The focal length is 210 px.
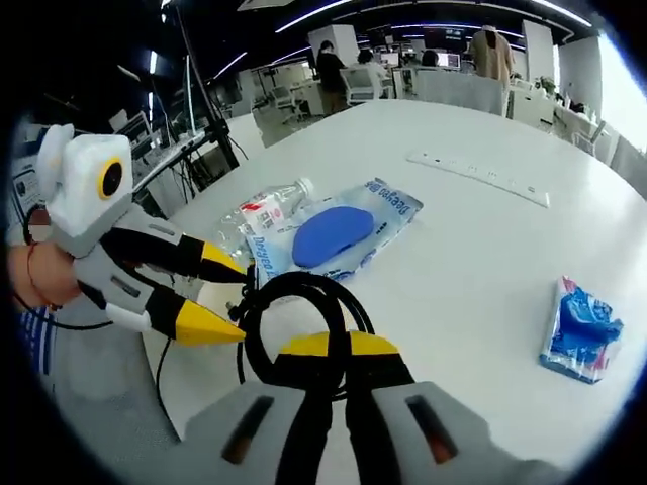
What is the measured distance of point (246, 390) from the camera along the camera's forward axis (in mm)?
50

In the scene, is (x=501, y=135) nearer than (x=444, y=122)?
Yes

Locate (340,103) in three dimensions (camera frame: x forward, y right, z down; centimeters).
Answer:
(302.1, 9.9, -217.5)

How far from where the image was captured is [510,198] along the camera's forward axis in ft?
0.829

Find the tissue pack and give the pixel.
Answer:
(573, 329)

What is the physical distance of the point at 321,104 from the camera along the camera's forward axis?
363.8cm

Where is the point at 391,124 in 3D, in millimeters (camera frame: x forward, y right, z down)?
(556, 171, -330)

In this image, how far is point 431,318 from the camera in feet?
0.569

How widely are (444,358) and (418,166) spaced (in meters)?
0.325

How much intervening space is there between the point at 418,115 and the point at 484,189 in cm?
46.2

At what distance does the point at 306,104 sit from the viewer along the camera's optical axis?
157.14 inches

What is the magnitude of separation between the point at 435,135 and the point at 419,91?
0.613 metres

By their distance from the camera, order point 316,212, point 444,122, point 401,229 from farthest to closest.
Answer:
1. point 444,122
2. point 316,212
3. point 401,229

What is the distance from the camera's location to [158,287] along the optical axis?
99 millimetres

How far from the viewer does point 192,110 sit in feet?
1.285

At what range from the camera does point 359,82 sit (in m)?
2.281

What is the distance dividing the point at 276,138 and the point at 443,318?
3.760 metres

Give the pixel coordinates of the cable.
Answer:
(293,304)

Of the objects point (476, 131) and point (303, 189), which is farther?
point (476, 131)
